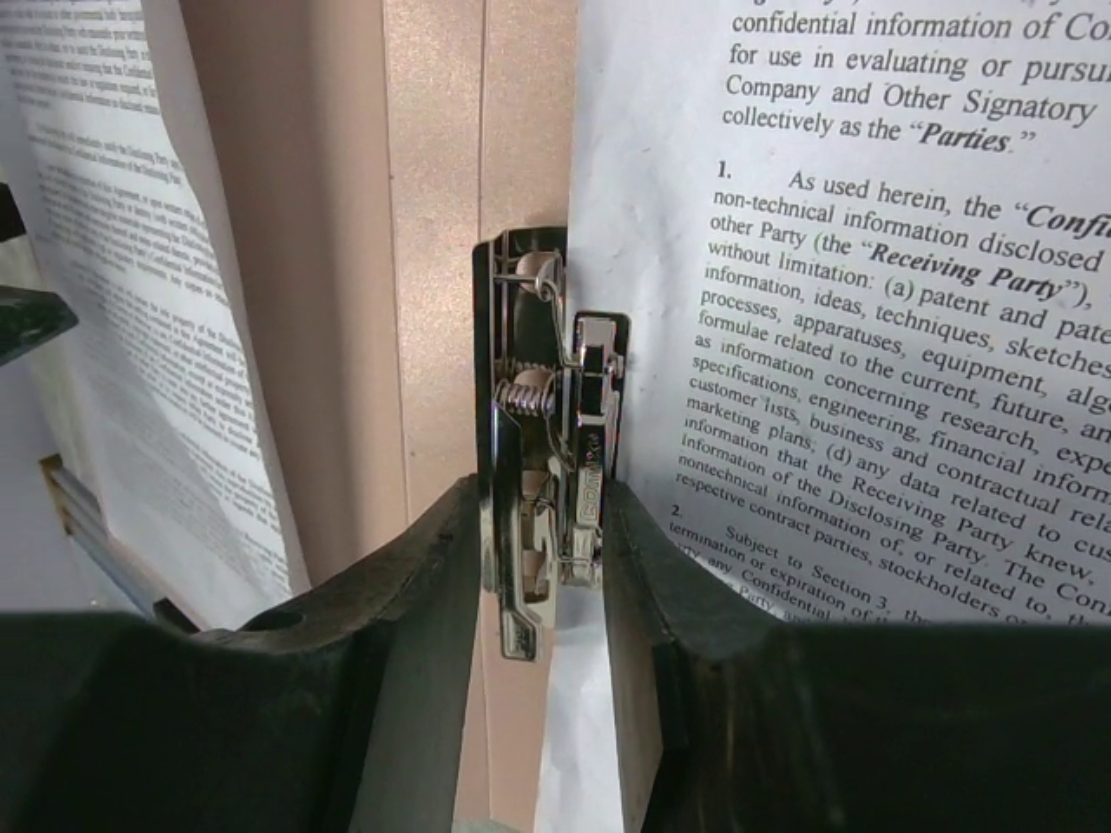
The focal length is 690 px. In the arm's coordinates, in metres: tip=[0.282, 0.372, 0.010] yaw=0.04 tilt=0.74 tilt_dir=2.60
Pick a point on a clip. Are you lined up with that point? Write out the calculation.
Clip: pixel (549, 398)
Going straight down, the gripper lands at: (544, 497)
Offset right in the picture ≈ 0.007 m
Offset up in the picture ≈ 0.030 m
Picture right, in the arm's axes = (cos(yaw), sin(yaw)) = (cos(0.04), sin(0.04)) = (0.999, 0.040)
Picture up, in the arm's axes = (-sin(yaw), cos(yaw)) = (-0.040, 0.999)
Move = offset right * picture right + offset up * picture up = 0.007 * (0.999, 0.040) + 0.030 * (-0.040, 0.999) = (0.006, 0.030) m
Target = tip + move = (0.282, 0.372) + (0.006, 0.030) = (0.288, 0.402) m
Length of the move = sqrt(0.006^2 + 0.030^2) = 0.031 m
Lined up (within 0.02 m)? 0.031 >= 0.02, so no
